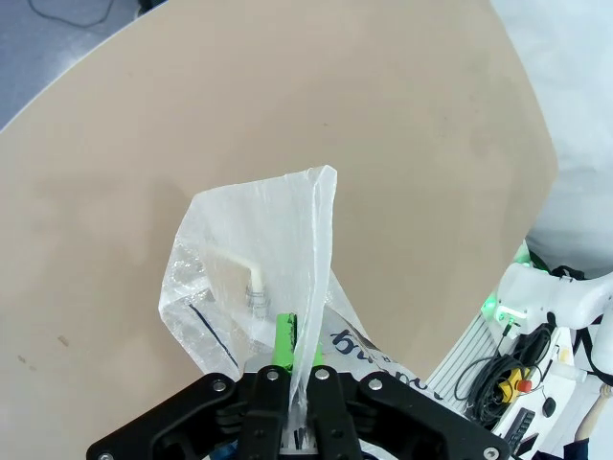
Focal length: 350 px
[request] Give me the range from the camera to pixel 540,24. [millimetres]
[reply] 730 mm.
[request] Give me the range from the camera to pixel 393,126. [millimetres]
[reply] 395 mm.
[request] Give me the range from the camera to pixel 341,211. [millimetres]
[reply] 374 mm.
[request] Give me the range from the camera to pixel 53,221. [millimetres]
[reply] 254 mm.
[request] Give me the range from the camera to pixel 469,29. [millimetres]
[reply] 449 mm.
